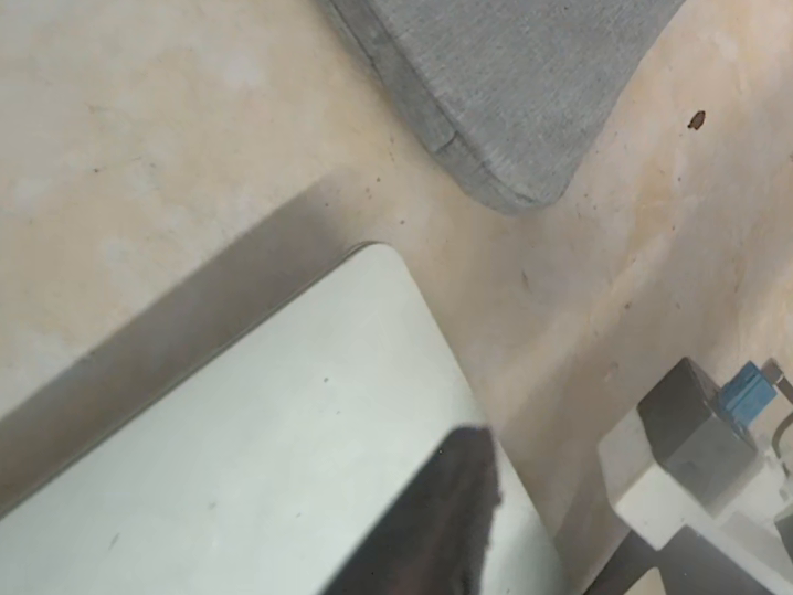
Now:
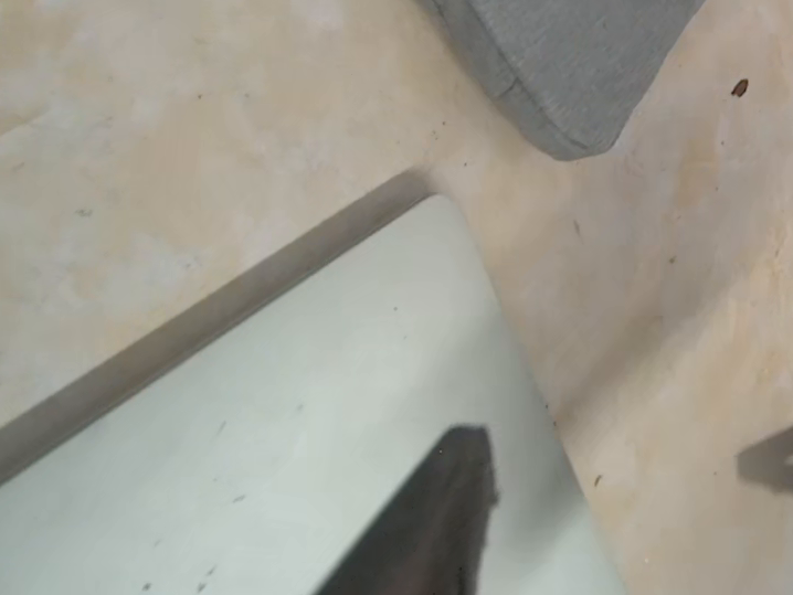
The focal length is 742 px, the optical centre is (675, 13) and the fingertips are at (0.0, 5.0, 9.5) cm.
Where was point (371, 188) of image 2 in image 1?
[296, 255]
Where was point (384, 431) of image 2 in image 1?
[317, 518]
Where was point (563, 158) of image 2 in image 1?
[509, 212]
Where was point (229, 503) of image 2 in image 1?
out of view
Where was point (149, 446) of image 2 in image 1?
[32, 569]
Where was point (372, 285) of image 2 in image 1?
[298, 356]
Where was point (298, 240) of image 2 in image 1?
[209, 319]
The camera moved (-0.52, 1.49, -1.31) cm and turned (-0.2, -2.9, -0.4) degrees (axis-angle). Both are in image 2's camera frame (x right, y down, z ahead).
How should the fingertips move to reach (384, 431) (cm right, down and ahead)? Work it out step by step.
In image 1: (317, 518)
Lens distortion: small
With the camera's turn undone = (317, 518) rotated by (0.2, 2.9, 0.4) degrees = (360, 501)
Shift in y = 501 - 431 = 70 px
Pixels from centre = 501 - 13 = 488 px
Depth = (focal length · move down - pixels from centre · move ahead) / shift = (742 · 1.49 - 488 · (-1.31)) / 70 = (1105.58 - (-639.28)) / 70 = 1744.86 / 70 = 24.9 cm
Right of the camera ≈ -9.8 cm
Down from the camera ≈ 13.1 cm
Offset = (right, down, depth) - fingertips = (-9.8, 13.1, 24.9) - (0.0, 5.0, 9.5) = (-9.8, 8.1, 15.4) cm
Between the fingers? no
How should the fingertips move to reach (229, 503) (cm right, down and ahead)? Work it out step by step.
In image 1: out of view, so can't triangulate
Depth by eye ≈ 21.4 cm
Right of the camera ≈ -13.0 cm
Down from the camera ≈ 13.3 cm
Offset = (right, down, depth) - fingertips = (-13.0, 13.3, 21.4) - (0.0, 5.0, 9.5) = (-13.0, 8.3, 11.9) cm
Between the fingers? no
